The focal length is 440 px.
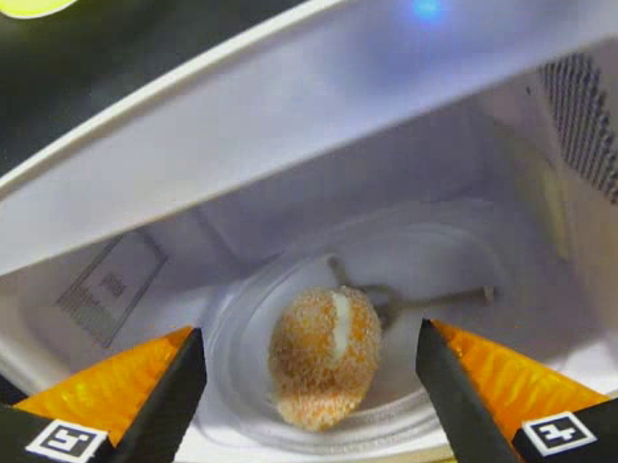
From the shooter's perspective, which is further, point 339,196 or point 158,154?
point 339,196

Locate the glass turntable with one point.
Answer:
(436, 267)

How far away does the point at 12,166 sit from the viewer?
1.735 feet

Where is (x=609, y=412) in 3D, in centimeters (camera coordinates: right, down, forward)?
(7.1, 5.5, 7.5)

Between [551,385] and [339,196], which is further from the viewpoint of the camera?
[339,196]

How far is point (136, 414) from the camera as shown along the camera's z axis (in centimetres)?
9.6

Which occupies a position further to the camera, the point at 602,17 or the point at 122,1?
the point at 122,1

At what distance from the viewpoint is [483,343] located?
5.11 inches

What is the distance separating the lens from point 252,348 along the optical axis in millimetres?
299

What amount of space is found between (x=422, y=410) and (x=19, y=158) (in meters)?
0.64

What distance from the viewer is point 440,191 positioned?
1.152 feet

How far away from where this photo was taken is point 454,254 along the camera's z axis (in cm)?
29.2

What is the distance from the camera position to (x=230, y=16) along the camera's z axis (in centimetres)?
45.4

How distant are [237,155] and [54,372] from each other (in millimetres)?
196

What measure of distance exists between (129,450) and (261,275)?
287 millimetres

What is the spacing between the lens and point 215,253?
394mm

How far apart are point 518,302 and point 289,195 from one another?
0.750 feet

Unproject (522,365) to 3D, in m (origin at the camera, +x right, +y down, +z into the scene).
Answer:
(0.064, 0.050, 0.113)
